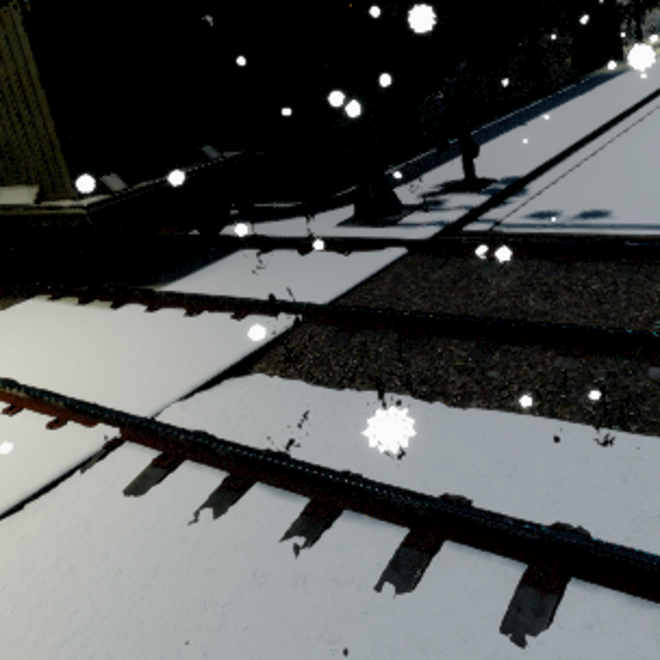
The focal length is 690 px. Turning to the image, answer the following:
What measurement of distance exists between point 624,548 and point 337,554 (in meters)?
1.71

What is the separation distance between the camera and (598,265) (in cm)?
761

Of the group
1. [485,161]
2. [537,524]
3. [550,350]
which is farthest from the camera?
[485,161]

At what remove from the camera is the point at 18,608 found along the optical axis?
4946 mm

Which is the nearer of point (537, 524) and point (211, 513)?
point (537, 524)

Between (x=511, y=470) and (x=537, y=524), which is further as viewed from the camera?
(x=511, y=470)

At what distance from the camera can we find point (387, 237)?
9540 millimetres

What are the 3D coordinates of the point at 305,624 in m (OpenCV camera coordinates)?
(-0.09, 1.52, 4.20)

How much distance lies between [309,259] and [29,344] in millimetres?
3609

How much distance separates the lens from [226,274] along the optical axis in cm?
1023

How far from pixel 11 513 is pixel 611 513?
4363mm

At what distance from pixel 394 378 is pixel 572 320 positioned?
182 cm

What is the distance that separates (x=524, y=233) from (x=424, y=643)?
6.71 m

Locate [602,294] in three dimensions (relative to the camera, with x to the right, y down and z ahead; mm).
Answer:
(2847, -375, 6977)

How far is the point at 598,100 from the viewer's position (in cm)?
1763

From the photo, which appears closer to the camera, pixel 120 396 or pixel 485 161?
pixel 120 396

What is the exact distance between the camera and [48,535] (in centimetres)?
560

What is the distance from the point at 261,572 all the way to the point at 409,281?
4577mm

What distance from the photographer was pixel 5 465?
656cm

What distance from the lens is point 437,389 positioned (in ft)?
20.4

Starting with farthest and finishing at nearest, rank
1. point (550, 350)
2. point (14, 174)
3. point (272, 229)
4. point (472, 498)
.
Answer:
point (272, 229)
point (14, 174)
point (550, 350)
point (472, 498)

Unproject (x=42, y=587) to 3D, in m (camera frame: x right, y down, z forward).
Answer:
(-1.74, 1.53, 5.09)

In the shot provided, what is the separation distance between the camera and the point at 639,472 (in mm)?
4532
